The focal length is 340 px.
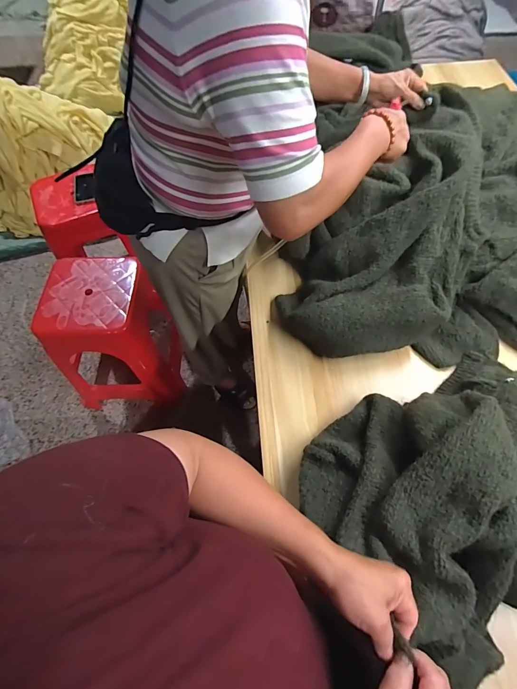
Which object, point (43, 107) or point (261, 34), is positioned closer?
point (261, 34)

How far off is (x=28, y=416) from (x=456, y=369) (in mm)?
1481

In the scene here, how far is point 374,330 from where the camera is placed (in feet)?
2.030

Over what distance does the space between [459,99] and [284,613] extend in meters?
0.939

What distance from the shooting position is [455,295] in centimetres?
67.6

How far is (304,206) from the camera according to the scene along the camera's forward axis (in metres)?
0.450

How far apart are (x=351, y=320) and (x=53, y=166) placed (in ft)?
5.773

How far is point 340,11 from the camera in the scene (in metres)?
1.161

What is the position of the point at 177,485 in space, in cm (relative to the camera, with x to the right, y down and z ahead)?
(-6.8, 11.8, 28.3)

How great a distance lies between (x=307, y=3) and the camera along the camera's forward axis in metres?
0.355

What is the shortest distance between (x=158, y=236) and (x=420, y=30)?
8.133 ft

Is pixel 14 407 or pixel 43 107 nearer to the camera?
pixel 14 407

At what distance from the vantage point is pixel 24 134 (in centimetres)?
157.3

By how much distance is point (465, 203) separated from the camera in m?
0.662

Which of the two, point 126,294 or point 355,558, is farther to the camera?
point 126,294

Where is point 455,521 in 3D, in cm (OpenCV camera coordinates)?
(23.5, 21.1, 40.4)

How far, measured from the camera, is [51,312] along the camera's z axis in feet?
3.339

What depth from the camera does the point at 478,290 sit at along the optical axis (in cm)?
65.5

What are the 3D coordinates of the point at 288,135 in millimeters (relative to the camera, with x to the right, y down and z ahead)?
(36, -247, 400)

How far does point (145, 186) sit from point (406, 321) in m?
0.515

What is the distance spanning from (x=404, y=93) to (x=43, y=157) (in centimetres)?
166.5

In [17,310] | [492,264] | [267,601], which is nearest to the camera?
[267,601]

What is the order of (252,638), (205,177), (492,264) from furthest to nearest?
(492,264), (205,177), (252,638)
